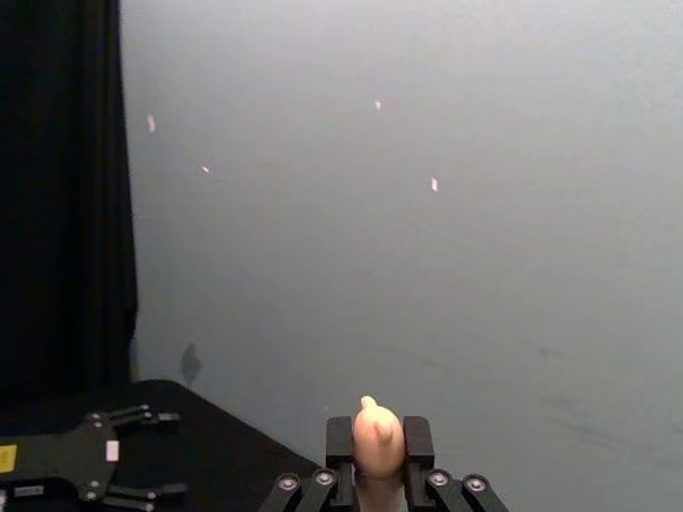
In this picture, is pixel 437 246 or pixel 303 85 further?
pixel 303 85

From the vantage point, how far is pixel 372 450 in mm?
145

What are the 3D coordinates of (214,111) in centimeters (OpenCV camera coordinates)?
(-19.1, -21.8, 80.8)

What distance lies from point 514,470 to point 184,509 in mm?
351

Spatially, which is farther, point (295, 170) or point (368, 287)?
point (295, 170)

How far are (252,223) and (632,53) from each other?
20.09 inches

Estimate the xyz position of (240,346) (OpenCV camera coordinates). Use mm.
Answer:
(-152, 136, 800)

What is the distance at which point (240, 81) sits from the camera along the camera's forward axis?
2.475 ft

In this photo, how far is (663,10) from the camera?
1.238 feet

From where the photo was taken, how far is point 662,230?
0.39 meters

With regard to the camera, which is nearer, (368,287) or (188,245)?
(368,287)

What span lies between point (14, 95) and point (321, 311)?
67.4 centimetres

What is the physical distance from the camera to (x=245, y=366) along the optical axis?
0.80m

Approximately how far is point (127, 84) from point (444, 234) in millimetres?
766

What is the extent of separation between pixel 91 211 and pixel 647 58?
3.000 feet

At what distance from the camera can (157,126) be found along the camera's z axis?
0.94m

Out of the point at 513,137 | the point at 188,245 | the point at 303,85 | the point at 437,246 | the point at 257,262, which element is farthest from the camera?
the point at 188,245

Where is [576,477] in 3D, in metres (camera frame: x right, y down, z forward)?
(0.200, 0.189, 0.443)

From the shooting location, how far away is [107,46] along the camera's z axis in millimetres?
994

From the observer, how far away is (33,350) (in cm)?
96.6

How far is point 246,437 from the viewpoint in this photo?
29.32 inches

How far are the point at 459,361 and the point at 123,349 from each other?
762 millimetres

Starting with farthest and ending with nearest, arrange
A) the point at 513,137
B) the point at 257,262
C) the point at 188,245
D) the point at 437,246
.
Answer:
the point at 188,245
the point at 257,262
the point at 437,246
the point at 513,137
